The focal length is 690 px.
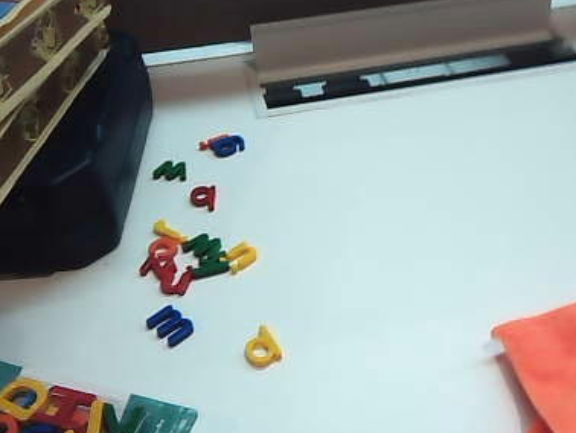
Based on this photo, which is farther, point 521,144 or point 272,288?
point 521,144

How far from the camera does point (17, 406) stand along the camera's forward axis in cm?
43.0

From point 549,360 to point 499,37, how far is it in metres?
0.518

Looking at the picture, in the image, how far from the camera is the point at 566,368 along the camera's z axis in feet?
1.419

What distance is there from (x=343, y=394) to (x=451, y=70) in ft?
1.520

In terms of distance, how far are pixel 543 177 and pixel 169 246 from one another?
0.338 metres

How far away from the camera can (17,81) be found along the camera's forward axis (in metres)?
0.519

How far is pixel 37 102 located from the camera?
562mm

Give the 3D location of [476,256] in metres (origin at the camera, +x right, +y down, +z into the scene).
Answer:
(0.151, 0.032, 0.546)

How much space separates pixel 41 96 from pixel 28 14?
7.0 cm

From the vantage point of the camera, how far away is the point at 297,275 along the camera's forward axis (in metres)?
0.550

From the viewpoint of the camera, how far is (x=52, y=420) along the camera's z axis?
41.9 centimetres

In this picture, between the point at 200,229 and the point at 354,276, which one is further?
the point at 200,229

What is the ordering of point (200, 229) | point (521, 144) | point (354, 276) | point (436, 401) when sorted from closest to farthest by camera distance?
point (436, 401), point (354, 276), point (200, 229), point (521, 144)

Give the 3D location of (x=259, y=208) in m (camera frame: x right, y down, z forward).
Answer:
(-0.025, -0.007, 0.622)

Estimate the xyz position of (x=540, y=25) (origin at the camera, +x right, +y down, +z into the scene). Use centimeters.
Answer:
(31.1, -23.6, 84.7)

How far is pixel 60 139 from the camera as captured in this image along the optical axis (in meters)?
0.569

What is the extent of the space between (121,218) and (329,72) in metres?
0.331

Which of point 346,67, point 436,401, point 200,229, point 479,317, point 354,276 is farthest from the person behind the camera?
point 346,67

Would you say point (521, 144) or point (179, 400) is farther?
point (521, 144)

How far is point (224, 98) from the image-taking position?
78.0 centimetres

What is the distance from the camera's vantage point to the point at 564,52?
80.0 centimetres

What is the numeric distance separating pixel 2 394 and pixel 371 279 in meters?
0.268
